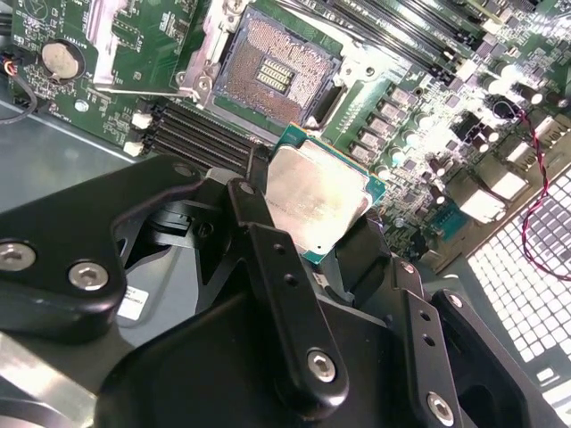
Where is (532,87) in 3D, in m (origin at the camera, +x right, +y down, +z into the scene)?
(0.145, -0.072, 0.204)

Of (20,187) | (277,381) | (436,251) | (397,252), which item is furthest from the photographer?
(397,252)

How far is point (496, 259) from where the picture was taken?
0.213 m

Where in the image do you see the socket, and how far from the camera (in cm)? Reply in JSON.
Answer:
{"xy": [268, 75], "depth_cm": 20.4}

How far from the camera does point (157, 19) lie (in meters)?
0.192

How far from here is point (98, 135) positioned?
0.759 ft

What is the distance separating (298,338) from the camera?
0.220ft

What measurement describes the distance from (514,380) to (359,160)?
0.533ft

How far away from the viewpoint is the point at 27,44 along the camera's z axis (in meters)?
0.201

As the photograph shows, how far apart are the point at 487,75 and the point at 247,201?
176mm

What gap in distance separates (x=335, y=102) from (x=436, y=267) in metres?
0.136

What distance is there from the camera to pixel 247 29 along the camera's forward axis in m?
0.190

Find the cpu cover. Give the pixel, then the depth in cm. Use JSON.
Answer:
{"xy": [110, 37], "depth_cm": 14.9}

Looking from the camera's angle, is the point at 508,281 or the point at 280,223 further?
the point at 508,281

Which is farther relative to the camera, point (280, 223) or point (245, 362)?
point (280, 223)

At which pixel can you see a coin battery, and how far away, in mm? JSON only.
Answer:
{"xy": [59, 60], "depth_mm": 200}

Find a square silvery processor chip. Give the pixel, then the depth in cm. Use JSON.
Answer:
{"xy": [314, 199], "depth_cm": 14.6}

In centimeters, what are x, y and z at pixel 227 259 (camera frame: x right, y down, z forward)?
(-1.6, 1.3, 9.9)

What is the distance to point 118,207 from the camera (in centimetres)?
8.2

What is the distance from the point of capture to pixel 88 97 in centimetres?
21.8
